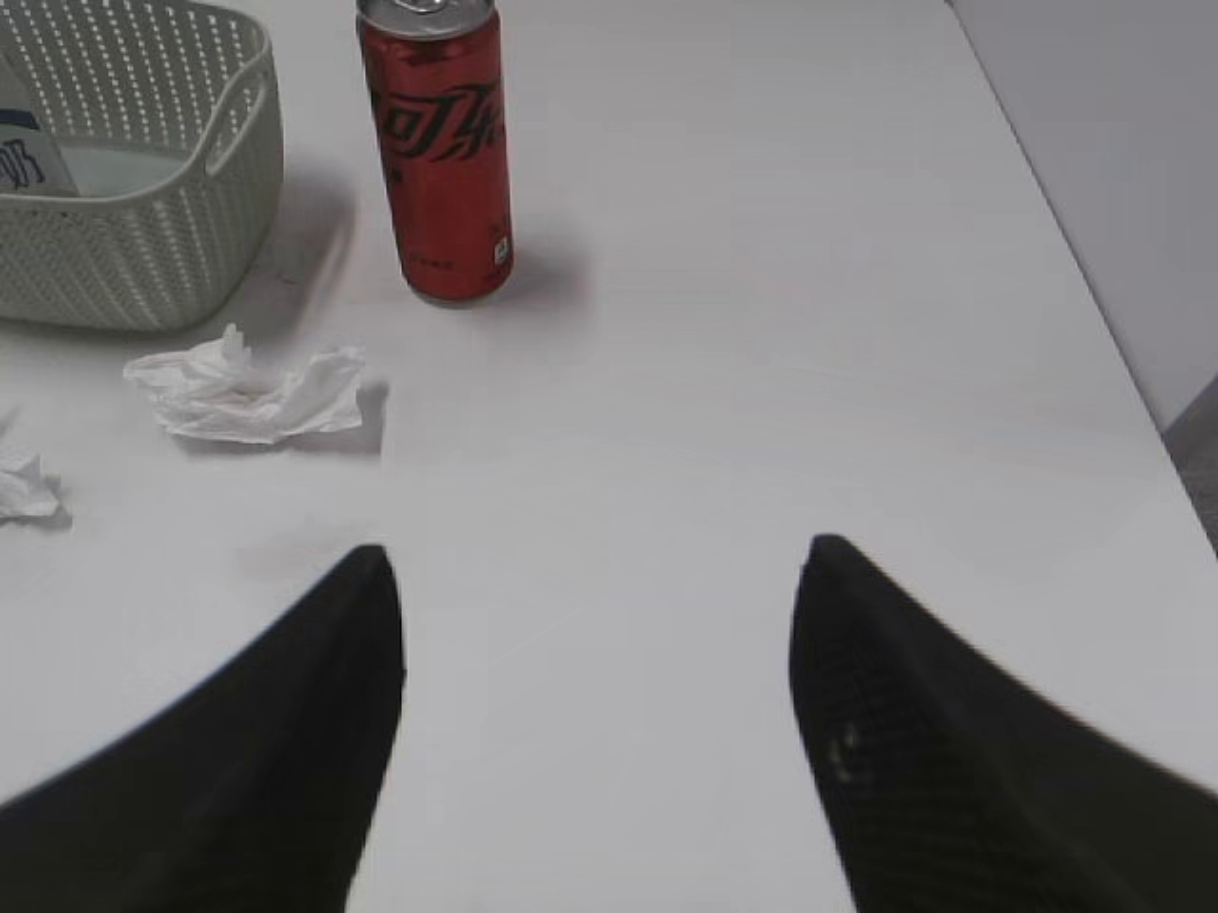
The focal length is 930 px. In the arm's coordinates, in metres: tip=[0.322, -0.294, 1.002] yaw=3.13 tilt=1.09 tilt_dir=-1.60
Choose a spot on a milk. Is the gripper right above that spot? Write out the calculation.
Milk: pixel (23, 151)
Where the gripper would land: below the picture
Offset right in the picture: about -0.261 m
Offset up in the picture: about 0.323 m
Picture right, in the arm's axes = (cos(yaw), sin(yaw)) = (cos(3.13), sin(3.13)) = (-1.000, 0.012)
Picture up, in the arm's axes = (-sin(yaw), cos(yaw)) = (-0.012, -1.000)
Move = offset right * picture right + offset up * picture up = -0.261 * (-1.000, 0.012) + 0.323 * (-0.012, -1.000) = (0.257, -0.326) m
New position = tip + move = (0.322, -0.294) + (0.257, -0.326) = (0.579, -0.620) m
Length of the move = sqrt(0.257^2 + (-0.326)^2) = 0.415 m
Lined up (within 0.02 m)? 0.415 >= 0.02, so no
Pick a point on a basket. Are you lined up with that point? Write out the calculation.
Basket: pixel (134, 229)
Where the gripper would land: below the picture
Offset right in the picture: about -0.183 m
Offset up in the picture: about 0.250 m
Picture right, in the arm's axes = (cos(yaw), sin(yaw)) = (cos(3.13), sin(3.13)) = (-1.000, 0.012)
Picture up, in the arm's axes = (-sin(yaw), cos(yaw)) = (-0.012, -1.000)
Move = offset right * picture right + offset up * picture up = -0.183 * (-1.000, 0.012) + 0.250 * (-0.012, -1.000) = (0.180, -0.252) m
New position = tip + move = (0.322, -0.294) + (0.180, -0.252) = (0.502, -0.546) m
Length of the move = sqrt(0.180^2 + (-0.252)^2) = 0.310 m
Lined up (within 0.02 m)? 0.310 >= 0.02, so no
